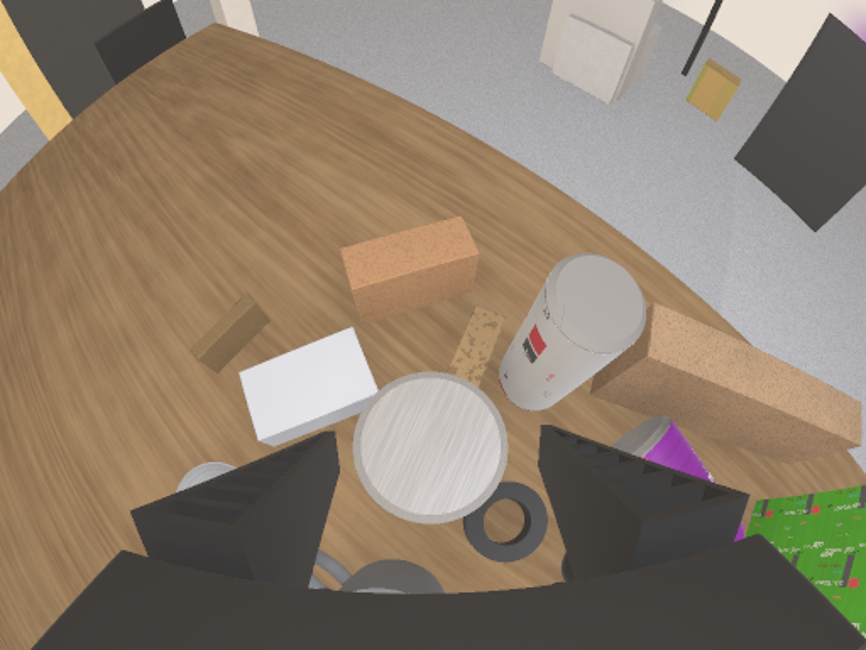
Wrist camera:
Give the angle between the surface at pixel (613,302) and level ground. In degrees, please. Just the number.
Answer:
0
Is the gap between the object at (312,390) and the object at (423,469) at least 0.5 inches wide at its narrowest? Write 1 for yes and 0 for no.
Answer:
1
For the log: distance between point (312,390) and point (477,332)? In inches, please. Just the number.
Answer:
4.7
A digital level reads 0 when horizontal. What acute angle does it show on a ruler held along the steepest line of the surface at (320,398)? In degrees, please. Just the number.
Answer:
0
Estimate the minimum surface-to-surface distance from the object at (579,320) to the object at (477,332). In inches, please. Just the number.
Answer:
0.4
